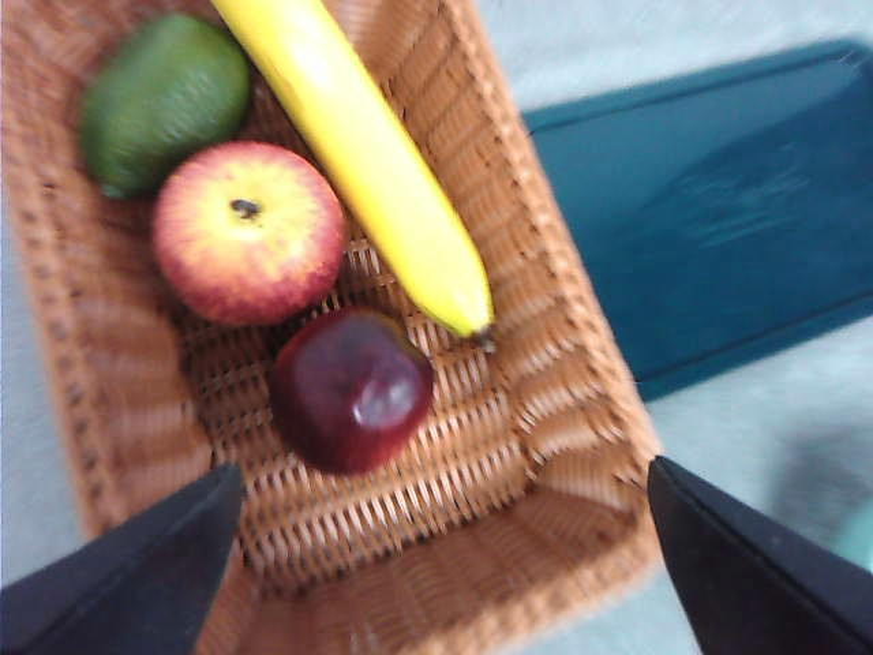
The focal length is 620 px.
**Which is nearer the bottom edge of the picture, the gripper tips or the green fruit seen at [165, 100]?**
The gripper tips

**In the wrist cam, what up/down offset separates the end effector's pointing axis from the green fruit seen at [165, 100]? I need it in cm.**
6.9 centimeters up

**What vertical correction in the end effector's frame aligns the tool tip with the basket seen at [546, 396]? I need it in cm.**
4.9 centimeters down

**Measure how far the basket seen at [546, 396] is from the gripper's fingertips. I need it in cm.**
14.8 centimeters

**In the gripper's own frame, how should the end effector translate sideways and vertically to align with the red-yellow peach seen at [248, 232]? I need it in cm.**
7.1 centimeters left, 2.6 centimeters up

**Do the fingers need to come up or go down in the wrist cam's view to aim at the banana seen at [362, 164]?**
Up

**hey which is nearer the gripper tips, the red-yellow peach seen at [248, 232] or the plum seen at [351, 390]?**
The plum

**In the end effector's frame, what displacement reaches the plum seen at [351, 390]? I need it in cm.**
3.5 centimeters left, 2.8 centimeters down, 9.5 centimeters forward

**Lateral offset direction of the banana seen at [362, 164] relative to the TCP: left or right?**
Left

